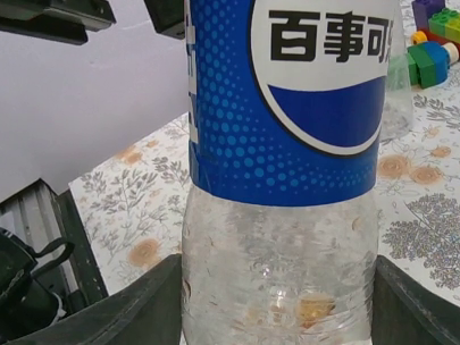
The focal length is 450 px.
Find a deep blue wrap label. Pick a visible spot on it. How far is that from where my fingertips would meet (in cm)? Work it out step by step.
Where the fingertips would meet: at (277, 266), depth ~ 14.9 cm
Deep blue wrap label: at (290, 11), depth ~ 9.4 cm
Ahead = object depth - fingertip depth = 9.4 - 14.9 = -5.5 cm
Right of the fingertips ~ 0.3 cm
Down from the fingertips ~ -6.1 cm
Distance = sqrt(ahead**2 + right**2 + down**2) = sqrt((-5.5)**2 + 0.3**2 + (-6.1)**2) = 8.2 cm
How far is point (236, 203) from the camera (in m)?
0.11
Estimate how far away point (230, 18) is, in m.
0.10
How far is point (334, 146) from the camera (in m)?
0.11
